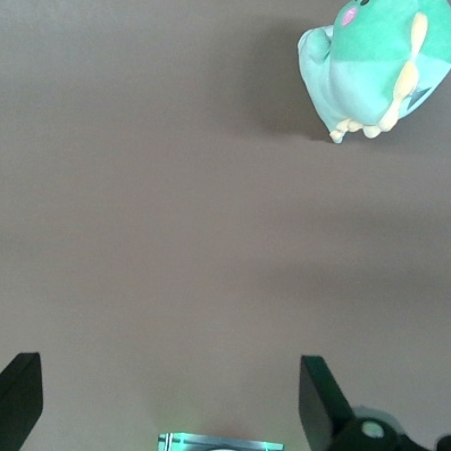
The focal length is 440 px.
Q1. how much do we shift the wrist sideways to center the fingers on the plush toy at x=372, y=67
A. 156 mm to the left
B. 156 mm to the right
A1. B.

Q2. Estimate the distance from the camera to the plush toy at x=372, y=67.
A. 371 mm
B. 625 mm
C. 221 mm
D. 131 mm
A2. A.

